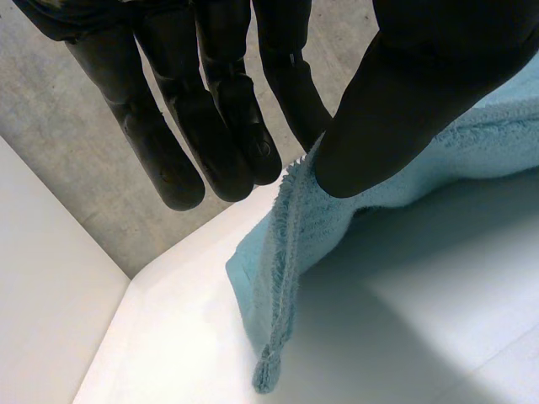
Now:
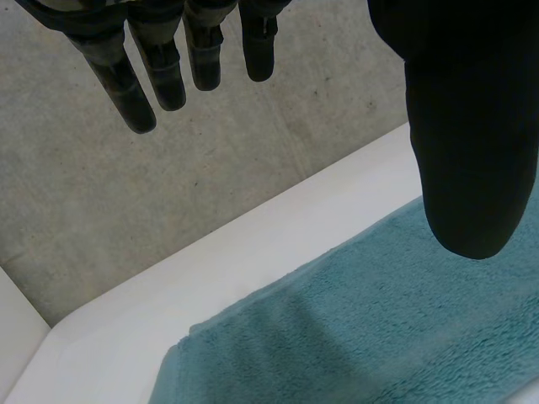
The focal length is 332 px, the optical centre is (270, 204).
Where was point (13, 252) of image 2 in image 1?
[89, 212]
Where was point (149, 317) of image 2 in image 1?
[222, 256]
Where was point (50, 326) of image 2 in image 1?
[130, 278]
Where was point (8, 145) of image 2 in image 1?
[71, 108]
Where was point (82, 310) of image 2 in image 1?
[155, 261]
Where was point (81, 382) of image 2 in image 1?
[169, 313]
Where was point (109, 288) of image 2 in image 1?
[177, 240]
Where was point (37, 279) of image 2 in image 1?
[112, 235]
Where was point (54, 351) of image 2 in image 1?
[138, 295]
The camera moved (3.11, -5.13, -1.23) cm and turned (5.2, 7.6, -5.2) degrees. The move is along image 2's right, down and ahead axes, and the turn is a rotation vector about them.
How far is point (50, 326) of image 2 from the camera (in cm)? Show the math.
Match in image 1: (130, 278)
Lens distortion: small
With the camera's turn undone = (130, 278) rotated by (-5.2, -7.6, 5.2) degrees = (62, 300)
Parallax in y = 300 - 326 = -26 px
Pixels from centre = 300 - 204 = 96 px
Depth = (focal length * move down - pixels from centre * move ahead) / parallax = (332 * (-5.13) - 96 * (-1.23)) / (-26) = (-1703.16 - (-118.08)) / (-26) = -1585.08 / (-26) = 61.0 cm
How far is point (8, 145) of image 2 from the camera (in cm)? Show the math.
Match in image 1: (71, 108)
Lens distortion: small
With the camera's turn undone = (71, 108) rotated by (-5.2, -7.6, 5.2) degrees = (21, 112)
Parallax in y = 112 - 145 = -33 px
Pixels from centre = 112 - 204 = -92 px
Depth = (focal length * move down - pixels from centre * move ahead) / parallax = (332 * (-5.13) - (-92) * (-1.23)) / (-33) = (-1703.16 - 113.16) / (-33) = -1816.32 / (-33) = 55.0 cm
